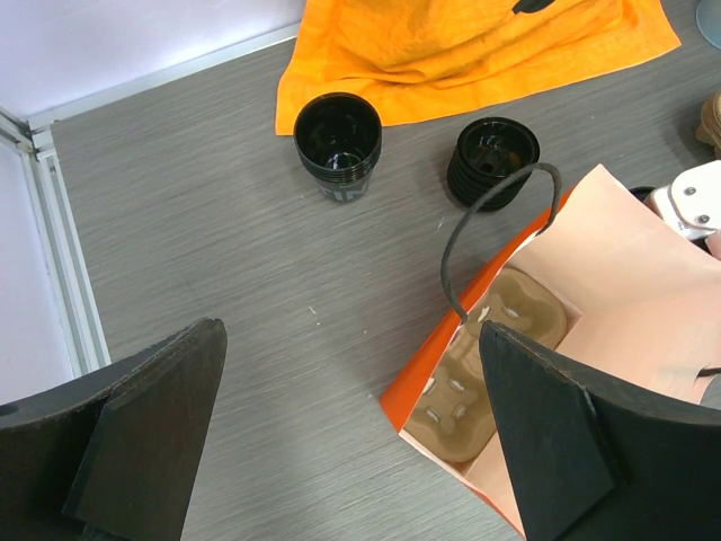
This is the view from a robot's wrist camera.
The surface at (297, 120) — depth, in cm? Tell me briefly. The surface at (297, 120) sits 44.7 centimetres from the camera.
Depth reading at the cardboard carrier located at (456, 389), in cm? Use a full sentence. The distance from the camera to the cardboard carrier located at (456, 389) comes out to 48.9 centimetres.
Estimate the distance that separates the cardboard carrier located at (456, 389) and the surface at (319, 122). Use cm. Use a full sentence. The vector from the cardboard carrier located at (456, 389) to the surface at (319, 122) has a length of 32.8 centimetres.
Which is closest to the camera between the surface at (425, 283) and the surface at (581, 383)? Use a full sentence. Out of the surface at (425, 283) and the surface at (581, 383), closest to the camera is the surface at (581, 383).
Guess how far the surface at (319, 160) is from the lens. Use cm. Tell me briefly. The surface at (319, 160) is at a depth of 51.0 centimetres.
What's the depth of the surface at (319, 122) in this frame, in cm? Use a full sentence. The range from the camera to the surface at (319, 122) is 47.5 centimetres.
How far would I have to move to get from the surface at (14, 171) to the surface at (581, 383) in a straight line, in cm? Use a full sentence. Measured point to point, the surface at (14, 171) and the surface at (581, 383) are 72.8 centimetres apart.
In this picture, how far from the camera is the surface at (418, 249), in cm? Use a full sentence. Along the camera's viewing axis, the surface at (418, 249) is 54.3 centimetres out.
